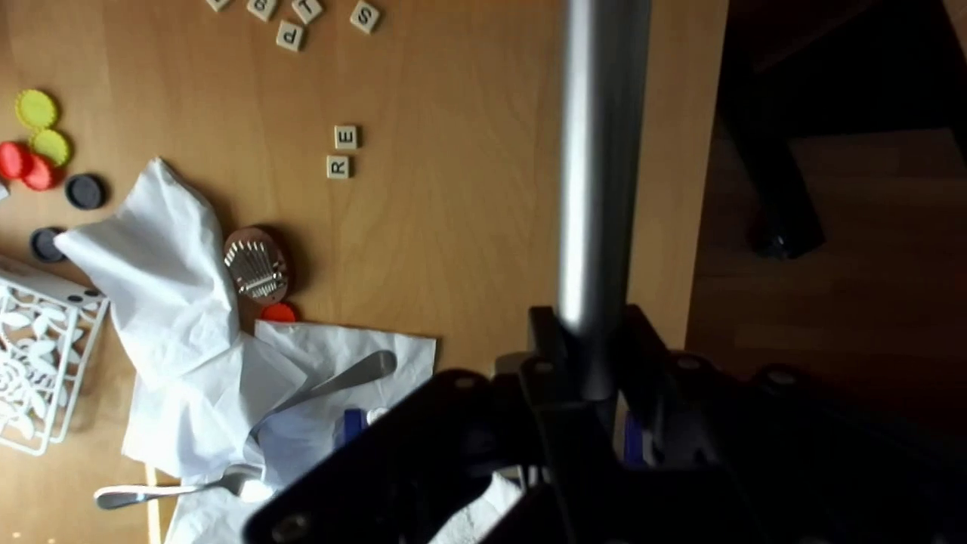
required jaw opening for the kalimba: 49 mm
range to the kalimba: 477 mm
